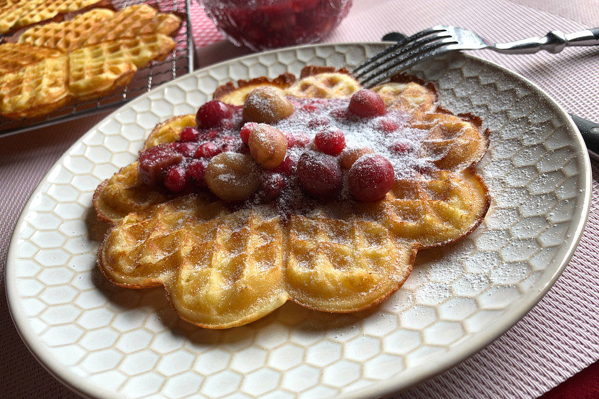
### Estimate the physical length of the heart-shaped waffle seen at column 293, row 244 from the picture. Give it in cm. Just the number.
15.2

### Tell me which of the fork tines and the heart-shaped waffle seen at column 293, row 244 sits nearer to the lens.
heart-shaped waffle

